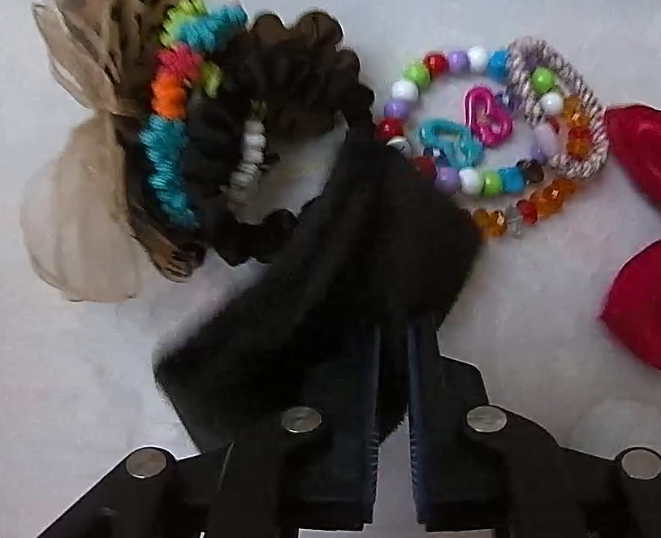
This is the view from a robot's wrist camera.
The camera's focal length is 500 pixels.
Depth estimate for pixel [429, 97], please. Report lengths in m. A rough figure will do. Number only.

0.17

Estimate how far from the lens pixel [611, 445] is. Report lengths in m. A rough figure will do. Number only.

0.16

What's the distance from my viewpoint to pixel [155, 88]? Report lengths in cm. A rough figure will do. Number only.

13

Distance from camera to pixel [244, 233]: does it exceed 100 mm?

Yes.

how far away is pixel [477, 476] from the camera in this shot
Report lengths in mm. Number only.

73

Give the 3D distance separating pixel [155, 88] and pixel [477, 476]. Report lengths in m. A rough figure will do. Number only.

0.12

